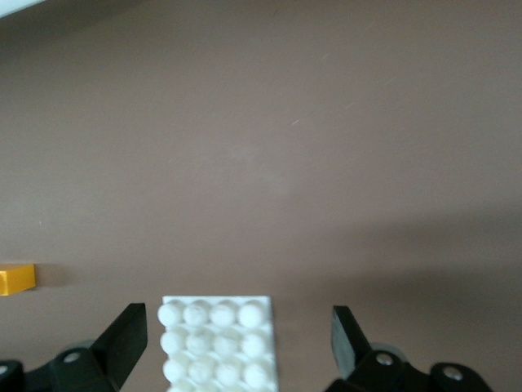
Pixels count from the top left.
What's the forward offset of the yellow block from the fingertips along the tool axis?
23.6 cm
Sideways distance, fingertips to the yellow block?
left 30.4 cm
